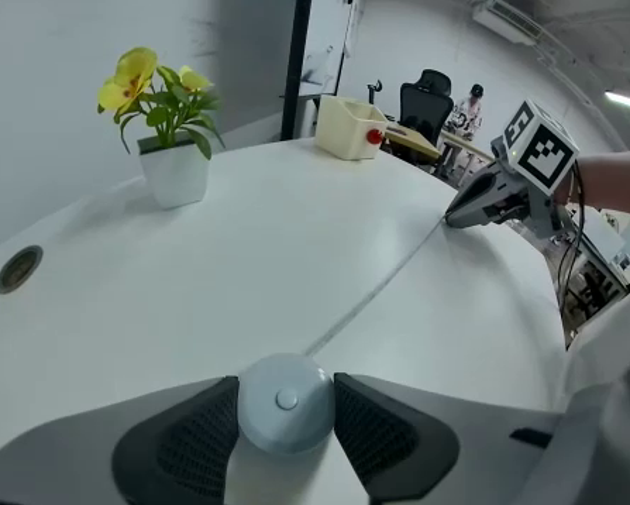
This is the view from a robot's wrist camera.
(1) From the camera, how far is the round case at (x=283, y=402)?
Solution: The round case at (x=283, y=402) sits about 0.080 meters away.
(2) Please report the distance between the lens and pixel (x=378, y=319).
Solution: Depth: 0.160 meters.
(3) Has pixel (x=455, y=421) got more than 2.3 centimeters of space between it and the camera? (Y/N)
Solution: Y
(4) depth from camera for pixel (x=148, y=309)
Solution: Close to 0.118 meters.
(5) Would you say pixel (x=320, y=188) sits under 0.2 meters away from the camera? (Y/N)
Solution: N
